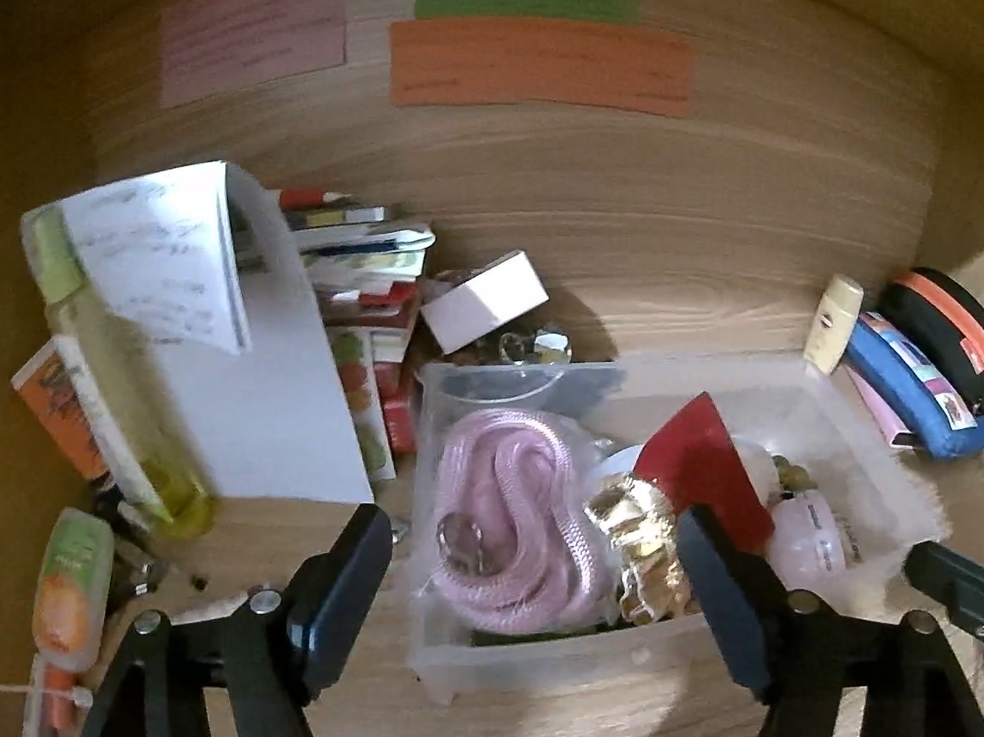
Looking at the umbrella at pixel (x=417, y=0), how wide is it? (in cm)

Not in this picture

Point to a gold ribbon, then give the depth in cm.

(x=645, y=536), 14.6 cm

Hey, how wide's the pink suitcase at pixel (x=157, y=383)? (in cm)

Not in view

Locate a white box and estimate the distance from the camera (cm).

(x=483, y=300), 26.1 cm

